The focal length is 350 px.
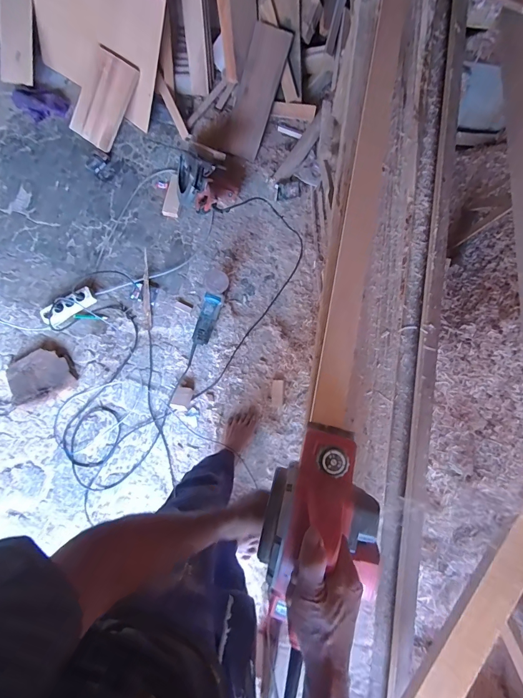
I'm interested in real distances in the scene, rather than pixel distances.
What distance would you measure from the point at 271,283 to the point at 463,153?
88.6cm

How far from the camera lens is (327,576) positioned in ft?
1.213

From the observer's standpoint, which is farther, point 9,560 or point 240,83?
point 240,83

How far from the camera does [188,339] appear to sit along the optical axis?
1320mm

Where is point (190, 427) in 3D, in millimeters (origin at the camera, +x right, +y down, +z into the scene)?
(-255, 282, 1251)

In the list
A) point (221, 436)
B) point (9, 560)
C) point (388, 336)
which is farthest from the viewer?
point (221, 436)

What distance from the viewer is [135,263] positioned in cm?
140.9

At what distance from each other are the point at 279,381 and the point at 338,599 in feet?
3.032

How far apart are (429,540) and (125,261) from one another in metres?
1.433

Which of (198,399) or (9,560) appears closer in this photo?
(9,560)

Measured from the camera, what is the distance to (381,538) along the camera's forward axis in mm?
696

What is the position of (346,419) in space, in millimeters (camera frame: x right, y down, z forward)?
(141, 117, 585)

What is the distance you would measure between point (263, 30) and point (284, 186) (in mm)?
570

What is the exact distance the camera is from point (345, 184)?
2.236 ft

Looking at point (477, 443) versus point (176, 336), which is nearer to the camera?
point (477, 443)

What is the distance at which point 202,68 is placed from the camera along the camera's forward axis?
1.452 m

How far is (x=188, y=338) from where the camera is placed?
1.323 metres

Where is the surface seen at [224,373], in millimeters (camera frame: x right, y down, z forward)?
(-135, 87, 1275)

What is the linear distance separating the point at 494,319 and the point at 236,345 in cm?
82.4

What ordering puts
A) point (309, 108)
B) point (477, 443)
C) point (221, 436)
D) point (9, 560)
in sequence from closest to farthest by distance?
1. point (9, 560)
2. point (477, 443)
3. point (221, 436)
4. point (309, 108)

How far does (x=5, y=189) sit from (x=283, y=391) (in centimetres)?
143.8

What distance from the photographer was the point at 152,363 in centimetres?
130.1

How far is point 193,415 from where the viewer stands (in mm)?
1255
